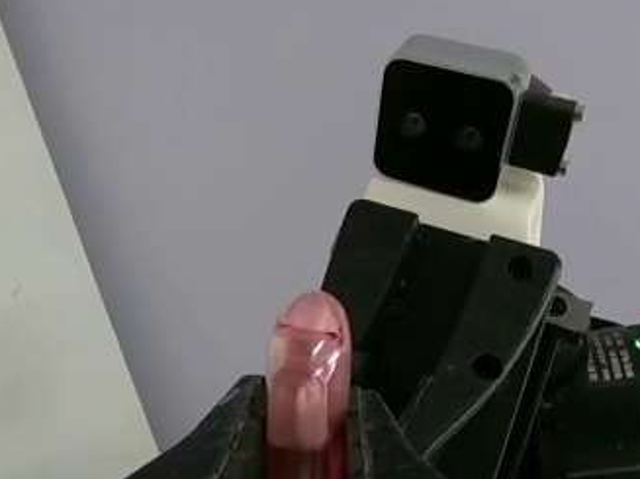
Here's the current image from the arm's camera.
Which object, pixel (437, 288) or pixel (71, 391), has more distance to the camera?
The more distant is pixel (71, 391).

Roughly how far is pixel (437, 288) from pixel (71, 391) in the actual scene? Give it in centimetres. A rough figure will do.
About 54 centimetres apart.

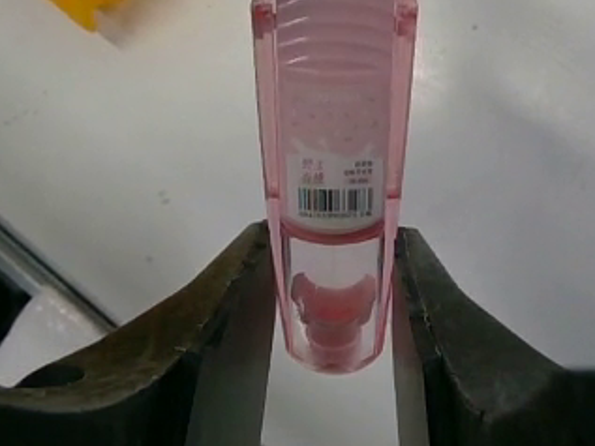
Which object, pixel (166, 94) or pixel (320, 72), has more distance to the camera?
The more distant is pixel (166, 94).

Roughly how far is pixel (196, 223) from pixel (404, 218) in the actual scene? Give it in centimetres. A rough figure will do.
About 13 centimetres apart.

